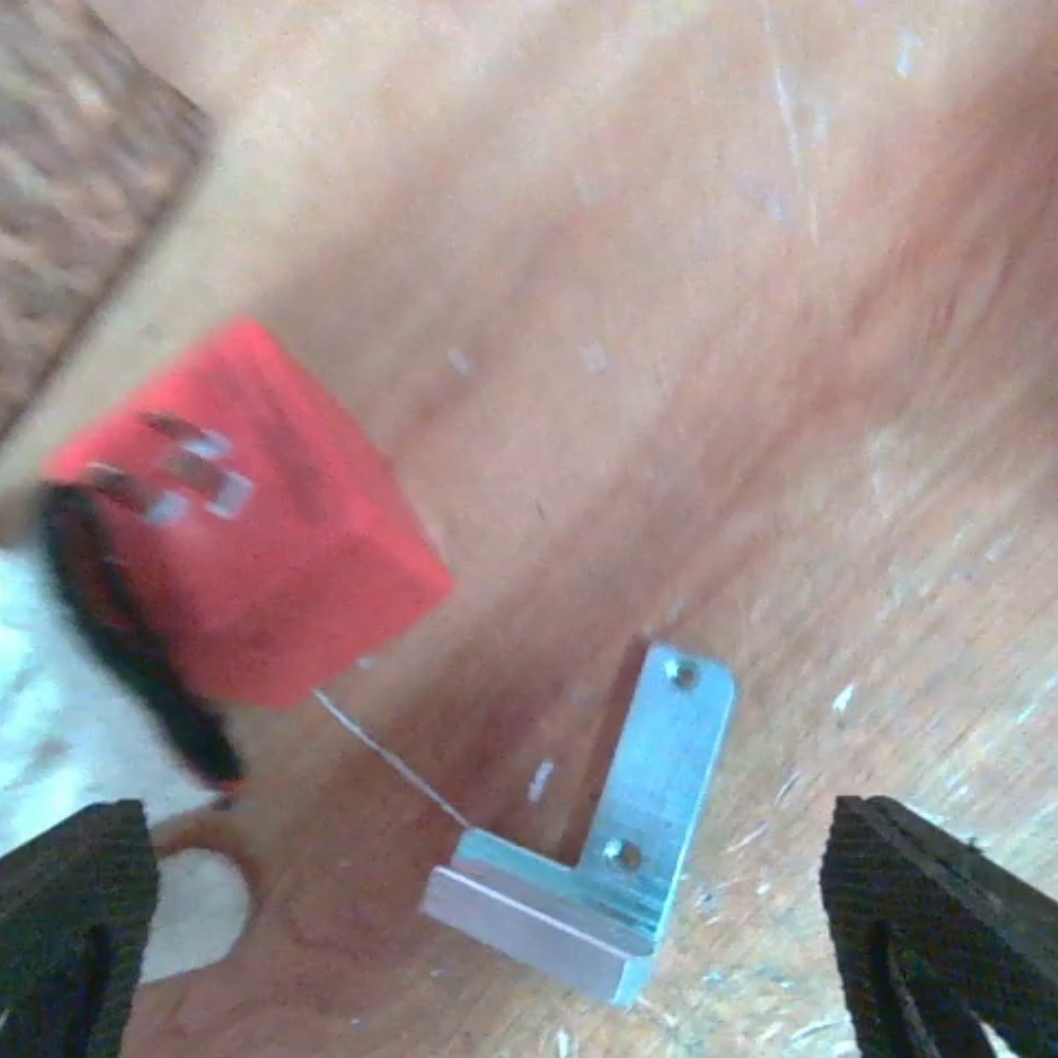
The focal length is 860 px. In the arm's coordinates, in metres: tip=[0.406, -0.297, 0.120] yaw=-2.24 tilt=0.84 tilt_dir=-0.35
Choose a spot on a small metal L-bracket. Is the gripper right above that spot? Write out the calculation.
Small metal L-bracket: at (585, 924)
Where the gripper would land: (640, 839)
Offset right in the picture ≈ -0.010 m
Offset up in the picture ≈ -0.016 m
Picture right, in the arm's axes = (cos(yaw), sin(yaw)) = (cos(-2.24), sin(-2.24)) = (-0.620, -0.784)
Picture up, in the arm's axes = (-sin(yaw), cos(yaw)) = (0.784, -0.620)
Move = offset right × picture right + offset up × picture up = -0.010 × (-0.620, -0.784) + (-0.016) × (0.784, -0.620) = (-0.006, 0.018) m
Target = tip + move = (0.406, -0.297) + (-0.006, 0.018) = (0.400, -0.279) m
Distance to move = √((-0.006)² + 0.018²) = 0.019 m
Lined up (within 0.02 m)? 0.019 < 0.02, so yes
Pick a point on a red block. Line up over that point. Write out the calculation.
Red block: at (267, 534)
Where the gripper would land: (640, 839)
Offset right in the picture ≈ -0.059 m
Offset up in the picture ≈ 0.057 m
Picture right, in the arm's axes = (cos(yaw), sin(yaw)) = (cos(-2.24), sin(-2.24)) = (-0.620, -0.784)
Picture up, in the arm's axes = (-sin(yaw), cos(yaw)) = (0.784, -0.620)
Move = offset right × picture right + offset up × picture up = -0.059 × (-0.620, -0.784) + 0.057 × (0.784, -0.620) = (0.081, 0.011) m
Target = tip + move = (0.406, -0.297) + (0.081, 0.011) = (0.487, -0.286) m
Distance to move = √(0.081² + 0.011²) = 0.082 m
Lined up to begin with (within 0.02 m)? 0.082 ≥ 0.02, so no
